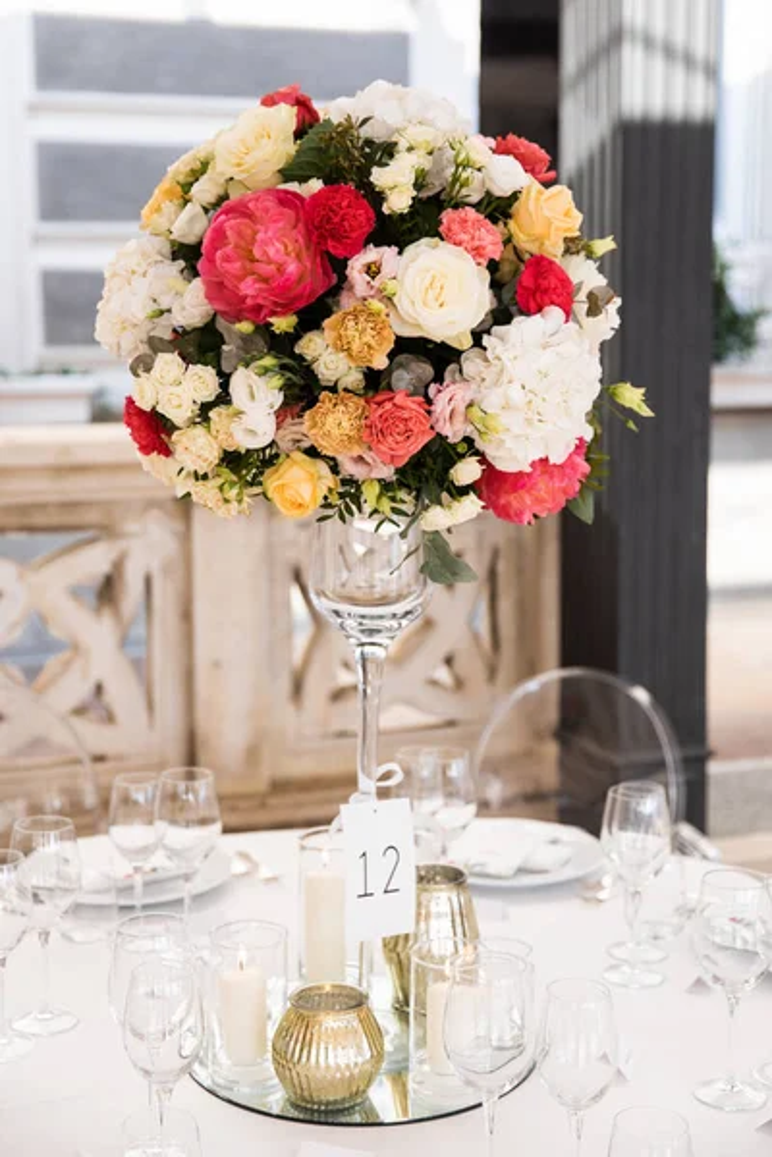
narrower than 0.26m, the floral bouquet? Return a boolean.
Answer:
false
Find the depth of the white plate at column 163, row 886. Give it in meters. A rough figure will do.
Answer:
2.7
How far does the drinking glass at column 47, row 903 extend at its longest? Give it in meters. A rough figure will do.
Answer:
0.2
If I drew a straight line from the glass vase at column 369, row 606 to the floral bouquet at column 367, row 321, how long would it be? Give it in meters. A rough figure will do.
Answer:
0.3
